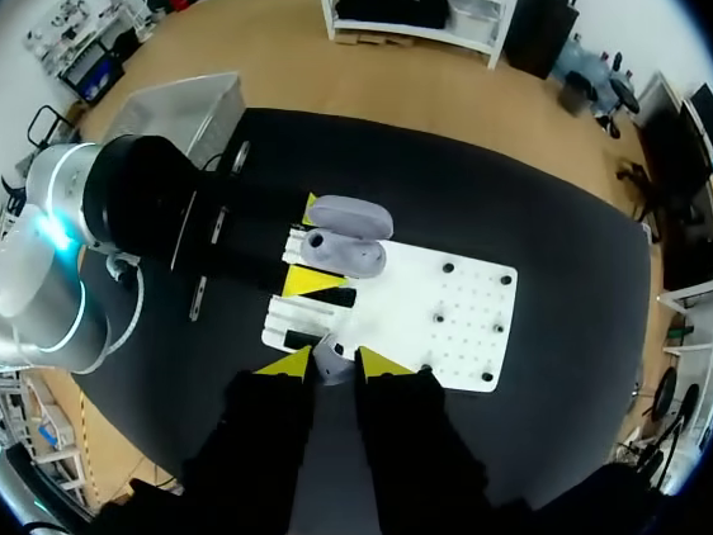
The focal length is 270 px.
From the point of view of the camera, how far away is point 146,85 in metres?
1.482

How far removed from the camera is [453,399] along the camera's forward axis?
0.288 m

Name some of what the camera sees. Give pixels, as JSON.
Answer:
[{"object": "earbud", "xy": [331, 354]}]

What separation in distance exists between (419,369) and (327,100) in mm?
1440

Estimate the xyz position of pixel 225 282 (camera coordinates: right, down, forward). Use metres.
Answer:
(-0.175, 0.021, 0.329)

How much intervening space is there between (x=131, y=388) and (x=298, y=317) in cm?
34.5

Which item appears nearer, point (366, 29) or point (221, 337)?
point (221, 337)

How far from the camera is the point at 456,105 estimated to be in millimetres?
1222

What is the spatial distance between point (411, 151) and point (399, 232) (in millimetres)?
126

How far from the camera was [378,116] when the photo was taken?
1231mm

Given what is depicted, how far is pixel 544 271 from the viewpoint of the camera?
308mm

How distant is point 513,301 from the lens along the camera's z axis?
0.299m

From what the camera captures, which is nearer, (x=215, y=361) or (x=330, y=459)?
(x=330, y=459)

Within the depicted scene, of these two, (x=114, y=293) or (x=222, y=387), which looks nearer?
(x=222, y=387)

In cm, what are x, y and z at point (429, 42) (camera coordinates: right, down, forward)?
(54.1, -156.5, 133.8)

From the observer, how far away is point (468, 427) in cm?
27.9

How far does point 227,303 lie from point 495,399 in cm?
37.2

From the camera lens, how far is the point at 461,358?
29.2 cm
